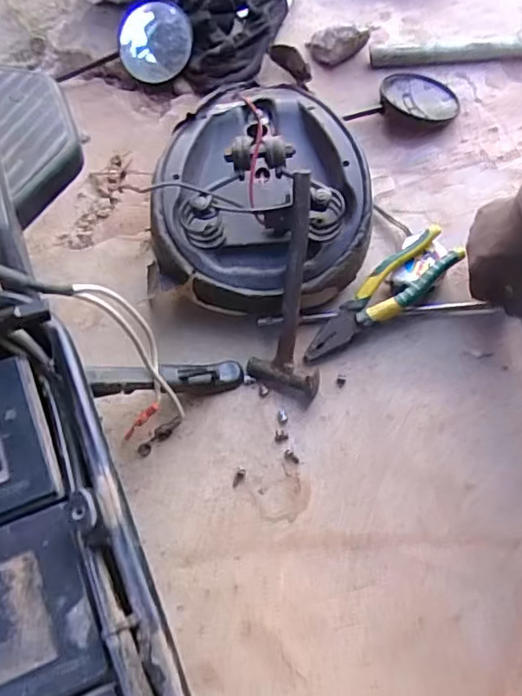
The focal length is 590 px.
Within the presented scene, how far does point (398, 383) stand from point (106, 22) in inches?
25.02

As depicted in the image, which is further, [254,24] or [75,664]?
[254,24]

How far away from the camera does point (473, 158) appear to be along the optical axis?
2.309ft

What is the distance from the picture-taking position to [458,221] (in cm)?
67.1

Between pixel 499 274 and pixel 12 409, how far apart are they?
1.424 feet

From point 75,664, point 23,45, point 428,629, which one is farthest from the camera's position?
point 23,45

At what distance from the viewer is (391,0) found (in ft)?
2.649

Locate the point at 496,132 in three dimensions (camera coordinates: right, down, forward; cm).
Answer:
(29.4, -27.0, 71.3)

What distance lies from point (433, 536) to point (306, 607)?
0.424 feet

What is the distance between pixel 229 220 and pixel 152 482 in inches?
10.51

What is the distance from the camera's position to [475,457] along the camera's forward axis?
22.17 inches

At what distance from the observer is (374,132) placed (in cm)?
72.4

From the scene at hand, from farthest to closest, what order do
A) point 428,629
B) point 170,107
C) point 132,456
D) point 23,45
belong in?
point 23,45 → point 170,107 → point 132,456 → point 428,629

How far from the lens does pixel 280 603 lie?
0.527 metres

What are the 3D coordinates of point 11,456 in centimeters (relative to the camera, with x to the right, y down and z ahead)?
(-14.8, 6.4, 36.0)

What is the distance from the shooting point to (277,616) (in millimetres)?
524

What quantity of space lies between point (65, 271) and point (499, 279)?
0.464 meters

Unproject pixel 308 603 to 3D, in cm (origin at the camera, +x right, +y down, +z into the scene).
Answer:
(4.2, 22.2, 52.8)

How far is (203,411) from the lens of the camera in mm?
596

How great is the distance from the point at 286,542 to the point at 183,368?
0.619 ft

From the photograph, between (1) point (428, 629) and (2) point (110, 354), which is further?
(2) point (110, 354)

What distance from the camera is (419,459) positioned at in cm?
56.6

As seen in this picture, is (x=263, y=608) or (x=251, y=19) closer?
(x=263, y=608)
